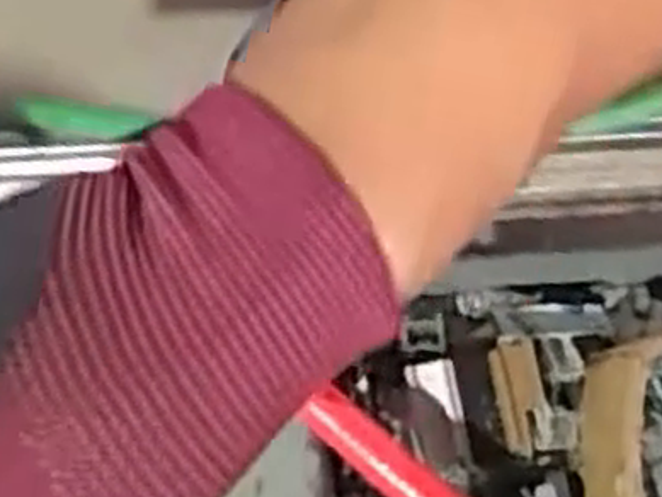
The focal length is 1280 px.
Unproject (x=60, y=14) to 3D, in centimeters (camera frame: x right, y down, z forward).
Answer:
(-28.1, -24.6, 139.3)

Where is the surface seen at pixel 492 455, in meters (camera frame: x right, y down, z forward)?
(0.094, 0.121, 0.739)

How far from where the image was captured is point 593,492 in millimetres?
703

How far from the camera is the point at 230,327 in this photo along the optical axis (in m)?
0.238

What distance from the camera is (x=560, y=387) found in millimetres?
734

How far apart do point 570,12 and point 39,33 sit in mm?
1185

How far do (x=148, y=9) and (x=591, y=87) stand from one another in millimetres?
1202

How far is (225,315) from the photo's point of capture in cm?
23.8

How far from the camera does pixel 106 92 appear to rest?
138.4 centimetres

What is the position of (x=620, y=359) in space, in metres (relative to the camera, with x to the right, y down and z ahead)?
(0.163, 0.063, 0.707)

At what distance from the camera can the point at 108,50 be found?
1.400m

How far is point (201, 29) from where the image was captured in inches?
56.41

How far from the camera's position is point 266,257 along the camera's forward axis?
0.790ft

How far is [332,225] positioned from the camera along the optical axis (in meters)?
0.243
